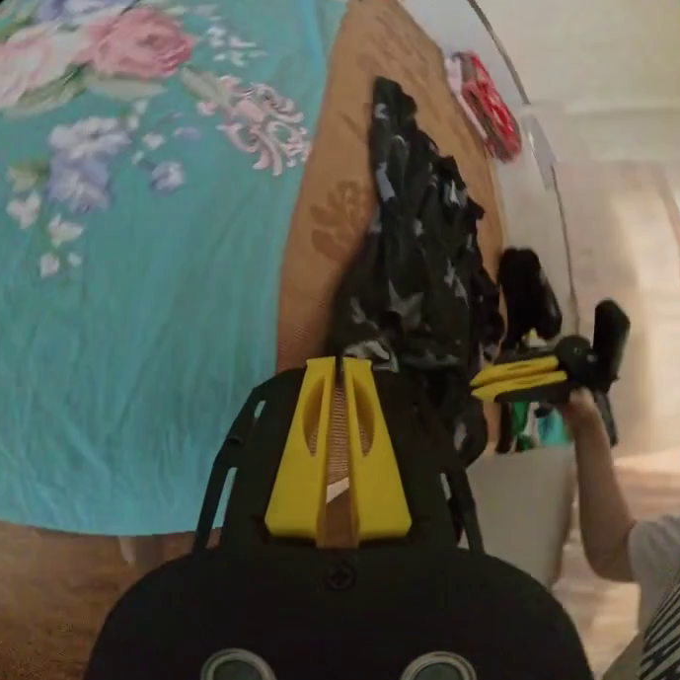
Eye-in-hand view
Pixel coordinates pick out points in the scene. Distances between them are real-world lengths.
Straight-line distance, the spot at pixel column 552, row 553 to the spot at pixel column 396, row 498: 144.8 centimeters.
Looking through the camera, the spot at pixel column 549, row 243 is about 105.9 centimeters away.
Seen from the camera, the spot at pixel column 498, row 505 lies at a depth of 101.2 centimeters.
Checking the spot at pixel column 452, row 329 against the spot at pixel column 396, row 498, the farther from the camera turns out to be the spot at pixel column 452, row 329.
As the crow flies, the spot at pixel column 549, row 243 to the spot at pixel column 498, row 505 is 125.7 centimeters.
